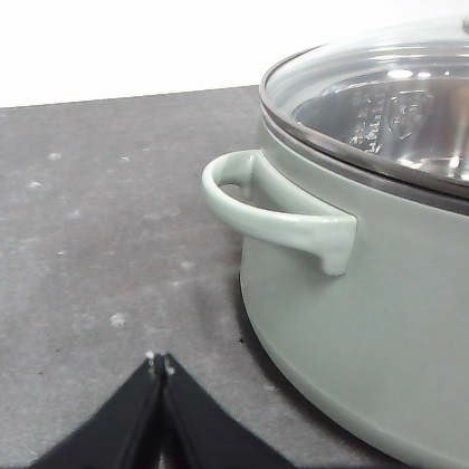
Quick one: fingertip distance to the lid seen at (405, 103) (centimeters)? Something like 26.6 cm.
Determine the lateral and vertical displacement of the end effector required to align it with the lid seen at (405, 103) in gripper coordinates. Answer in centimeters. Move the gripper 15.0 cm right and 5.7 cm up.
